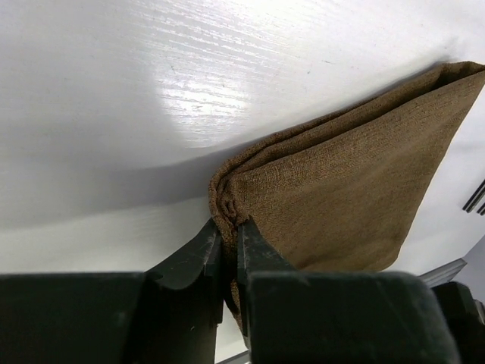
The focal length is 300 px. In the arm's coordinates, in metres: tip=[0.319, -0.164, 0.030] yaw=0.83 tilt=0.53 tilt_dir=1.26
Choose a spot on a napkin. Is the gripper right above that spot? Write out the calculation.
Napkin: at (348, 183)
Going straight down, the gripper lands at: (215, 193)
Error right in the picture ~ 0.093 m
Error up in the picture ~ -0.020 m, after correcting for the viewing angle (in raw pixels, the point is above the landing spot)
Picture right, in the arm's axes = (cos(yaw), sin(yaw)) = (cos(0.83), sin(0.83)) = (0.675, 0.738)
Picture up, in the arm's axes = (-sin(yaw), cos(yaw)) = (-0.738, 0.675)
Move = error right * picture right + error up * picture up = 0.093 * (0.675, 0.738) + (-0.020) * (-0.738, 0.675) = (0.078, 0.055) m
Goal = tip + move = (0.319, -0.164) + (0.078, 0.055) = (0.397, -0.109) m
Distance to move = sqrt(0.078**2 + 0.055**2) = 0.095 m
Lined up (within 0.02 m)? 0.095 >= 0.02, so no
